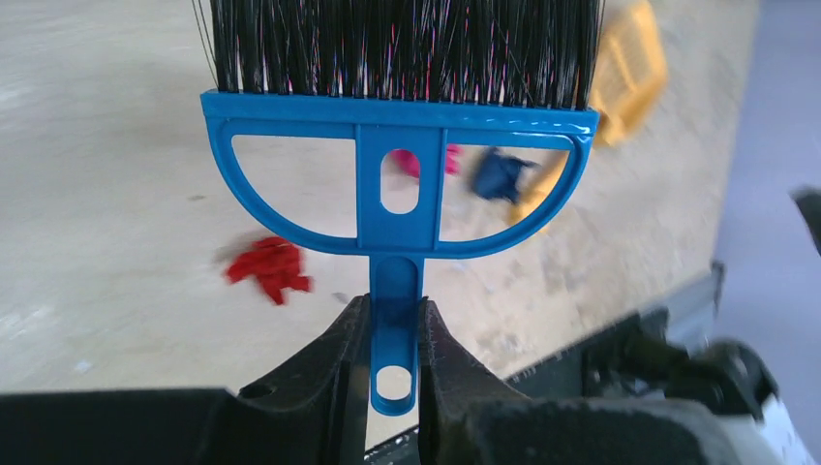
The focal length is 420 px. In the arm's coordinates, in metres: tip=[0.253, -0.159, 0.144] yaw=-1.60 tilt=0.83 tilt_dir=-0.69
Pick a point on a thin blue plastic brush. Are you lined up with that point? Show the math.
Thin blue plastic brush: at (388, 123)
Going straight down, the gripper lands at: (394, 304)
Gap right in the image ≈ -0.015 m
Gap up in the image ≈ 0.061 m
Image right, in the arm's axes = (cos(yaw), sin(yaw)) = (cos(-1.60), sin(-1.60)) = (-0.029, -1.000)
Image up, in the arm's axes = (-sin(yaw), cos(yaw)) = (1.000, -0.029)
Move = gap right × image right + gap up × image up = -0.015 × (-0.029, -1.000) + 0.061 × (1.000, -0.029) = (0.061, 0.013) m
Goal = tip + move = (0.253, -0.159) + (0.061, 0.013) = (0.314, -0.146) m
Length of the move = √(0.061² + 0.013²) = 0.062 m
Lined up (within 0.02 m)? 0.062 ≥ 0.02, so no
